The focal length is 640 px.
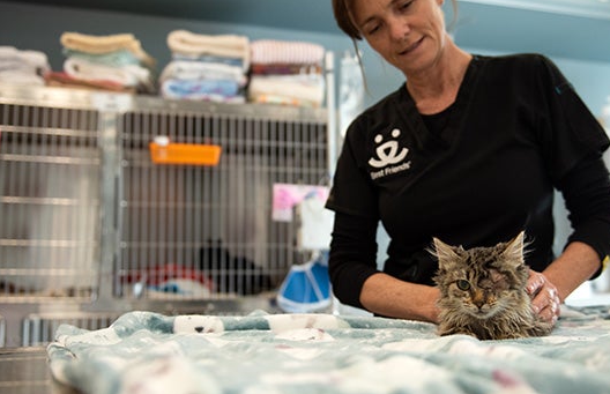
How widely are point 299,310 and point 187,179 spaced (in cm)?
77

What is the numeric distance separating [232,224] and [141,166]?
1.47 feet

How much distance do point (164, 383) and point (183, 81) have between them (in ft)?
7.12

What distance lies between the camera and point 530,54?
1193 mm

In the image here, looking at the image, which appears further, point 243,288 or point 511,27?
point 511,27

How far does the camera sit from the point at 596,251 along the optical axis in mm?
1029

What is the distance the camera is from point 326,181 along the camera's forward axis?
256 centimetres

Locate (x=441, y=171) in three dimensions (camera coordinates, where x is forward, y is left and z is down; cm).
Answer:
(114, -25, -5)

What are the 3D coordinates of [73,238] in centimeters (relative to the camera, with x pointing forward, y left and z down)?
(265, 94, 17)

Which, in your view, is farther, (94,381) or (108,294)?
(108,294)

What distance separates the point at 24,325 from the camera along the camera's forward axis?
223 centimetres

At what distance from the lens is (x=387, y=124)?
4.17ft

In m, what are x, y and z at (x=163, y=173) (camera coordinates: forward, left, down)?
(2.65, 0.57, -0.09)

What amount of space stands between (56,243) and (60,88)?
1.80ft

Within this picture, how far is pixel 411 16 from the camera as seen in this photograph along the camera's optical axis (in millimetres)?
1170

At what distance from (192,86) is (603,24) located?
6.16ft

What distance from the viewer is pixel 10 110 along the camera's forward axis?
8.06 feet

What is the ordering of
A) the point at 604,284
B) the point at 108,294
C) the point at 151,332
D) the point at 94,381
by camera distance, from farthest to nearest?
the point at 604,284
the point at 108,294
the point at 151,332
the point at 94,381

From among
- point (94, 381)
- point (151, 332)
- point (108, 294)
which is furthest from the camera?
point (108, 294)

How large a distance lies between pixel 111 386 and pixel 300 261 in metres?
2.18

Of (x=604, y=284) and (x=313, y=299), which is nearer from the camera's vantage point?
(x=313, y=299)

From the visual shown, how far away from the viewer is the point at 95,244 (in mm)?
2296

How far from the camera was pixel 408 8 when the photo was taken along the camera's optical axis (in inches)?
46.3
